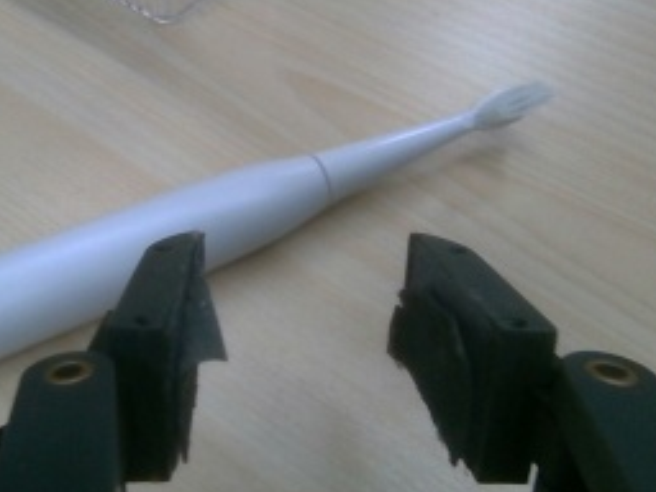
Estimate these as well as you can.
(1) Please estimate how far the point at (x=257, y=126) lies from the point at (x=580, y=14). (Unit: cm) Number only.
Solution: 14.6
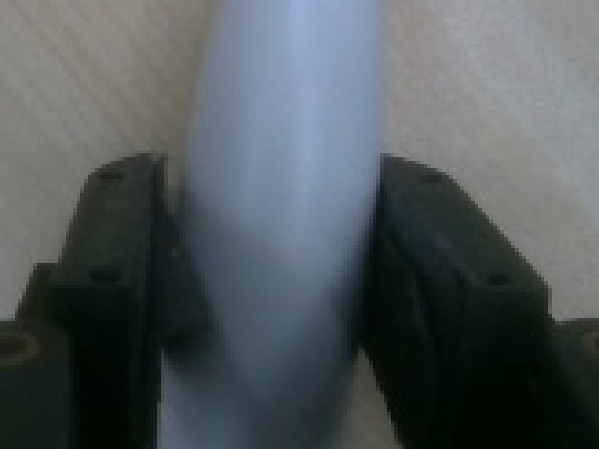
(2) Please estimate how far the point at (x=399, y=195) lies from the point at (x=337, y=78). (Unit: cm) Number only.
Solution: 1.5
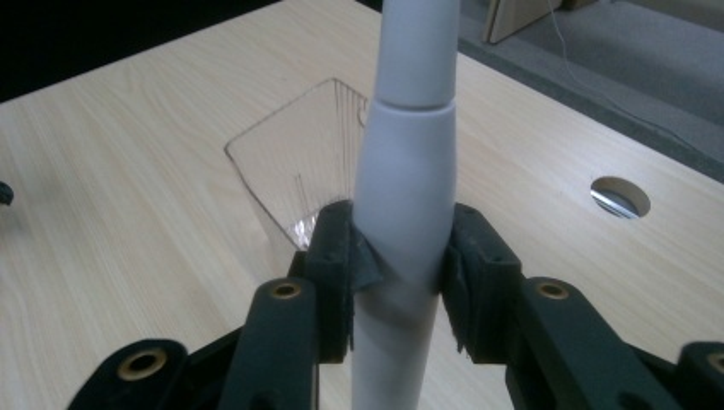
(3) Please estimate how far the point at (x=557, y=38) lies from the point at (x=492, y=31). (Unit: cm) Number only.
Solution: 28.7
